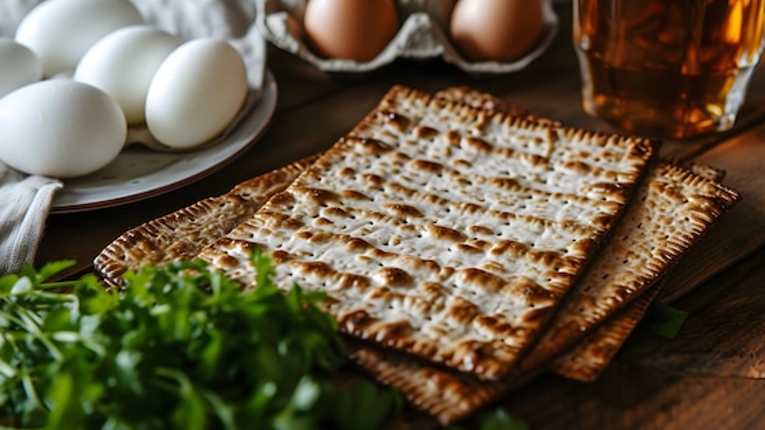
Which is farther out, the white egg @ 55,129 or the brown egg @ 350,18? The brown egg
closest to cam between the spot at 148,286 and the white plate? The spot at 148,286
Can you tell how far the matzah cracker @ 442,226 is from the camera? ~60 centimeters
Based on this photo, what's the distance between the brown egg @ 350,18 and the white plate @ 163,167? ~13 centimeters
